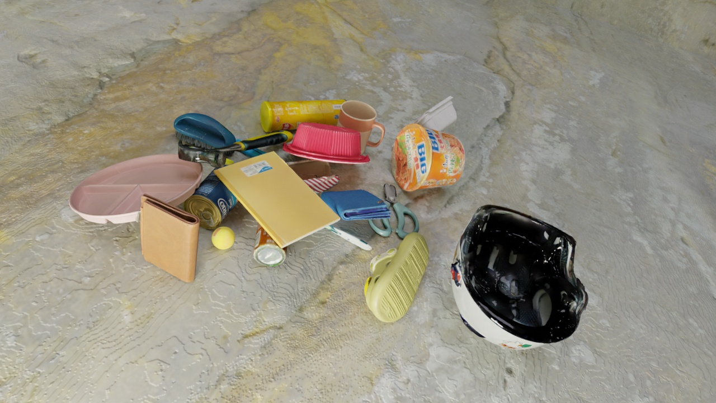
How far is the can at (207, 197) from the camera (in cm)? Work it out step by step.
Opposite edges: (230, 191), (199, 225)
Physical size across the view ≈ 8.6 cm
Size in pixels = sqrt((230 - 199)^2 + (225 - 191)^2) = 46 px
Focal length ≈ 510 px
Distance = focal length * physical size / size in pixels = 510 * 8.6 / 46 = 95.3 cm
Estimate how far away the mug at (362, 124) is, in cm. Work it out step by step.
Opposite edges: (343, 102), (379, 145)
Physical size across the view ≈ 13.1 cm
Size in pixels = sqrt((379 - 343)^2 + (145 - 102)^2) = 56 px
Distance = focal length * physical size / size in pixels = 510 * 13.1 / 56 = 119.3 cm
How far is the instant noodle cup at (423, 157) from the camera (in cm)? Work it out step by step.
Opposite edges: (391, 157), (464, 157)
Physical size across the view ≈ 16.5 cm
Size in pixels = 464 - 391 = 73 px
Distance = focal length * physical size / size in pixels = 510 * 16.5 / 73 = 115.3 cm
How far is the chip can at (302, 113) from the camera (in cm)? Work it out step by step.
Opposite edges: (259, 116), (339, 115)
Physical size across the view ≈ 19.1 cm
Size in pixels = sqrt((339 - 259)^2 + (116 - 115)^2) = 80 px
Distance = focal length * physical size / size in pixels = 510 * 19.1 / 80 = 121.8 cm
